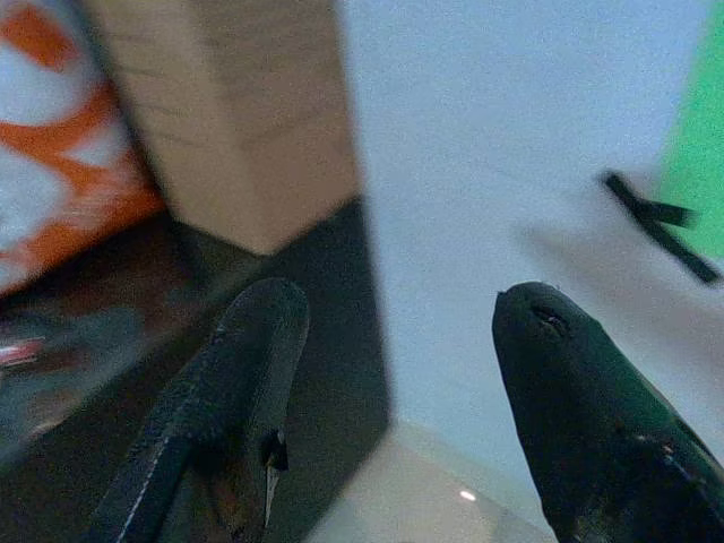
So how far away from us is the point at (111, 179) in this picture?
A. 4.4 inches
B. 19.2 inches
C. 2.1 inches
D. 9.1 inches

B. 19.2 inches

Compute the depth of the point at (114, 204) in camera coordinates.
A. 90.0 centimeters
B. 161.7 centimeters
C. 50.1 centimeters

C. 50.1 centimeters

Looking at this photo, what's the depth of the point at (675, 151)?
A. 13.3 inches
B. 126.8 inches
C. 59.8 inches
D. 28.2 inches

A. 13.3 inches

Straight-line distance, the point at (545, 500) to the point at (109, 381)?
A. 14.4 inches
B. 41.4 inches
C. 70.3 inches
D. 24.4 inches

A. 14.4 inches

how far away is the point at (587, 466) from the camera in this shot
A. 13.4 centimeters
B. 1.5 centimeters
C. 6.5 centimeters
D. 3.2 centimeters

C. 6.5 centimeters

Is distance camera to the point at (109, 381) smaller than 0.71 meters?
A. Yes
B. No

A. Yes

